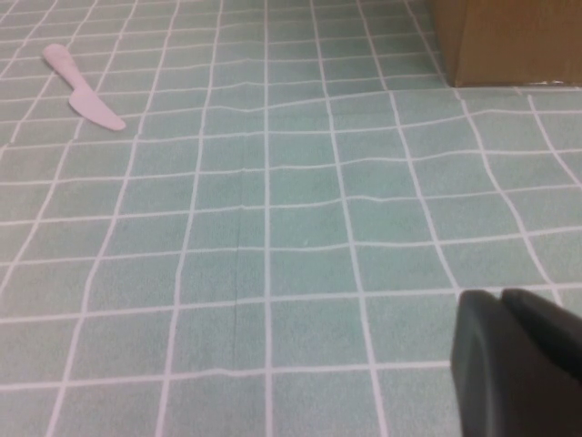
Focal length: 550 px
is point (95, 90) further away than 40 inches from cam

nope

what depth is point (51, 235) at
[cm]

~33.8 centimetres

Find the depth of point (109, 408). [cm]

~24.8 centimetres

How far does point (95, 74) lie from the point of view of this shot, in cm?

~49.4 centimetres

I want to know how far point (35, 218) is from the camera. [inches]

~13.8 inches

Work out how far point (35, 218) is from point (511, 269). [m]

~0.285 metres

